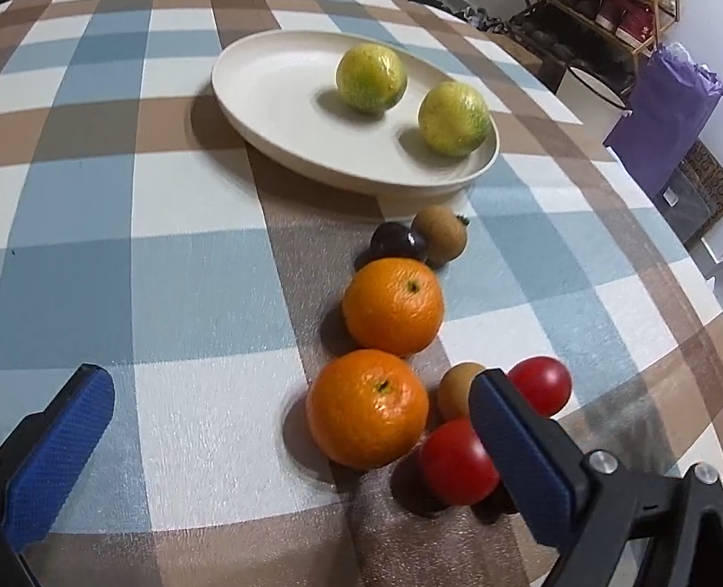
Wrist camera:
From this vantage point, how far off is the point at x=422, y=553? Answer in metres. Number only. 0.163
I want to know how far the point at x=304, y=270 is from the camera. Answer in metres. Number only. 0.231
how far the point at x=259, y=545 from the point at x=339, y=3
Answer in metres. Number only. 0.627
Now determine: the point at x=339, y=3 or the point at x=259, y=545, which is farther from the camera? point at x=339, y=3
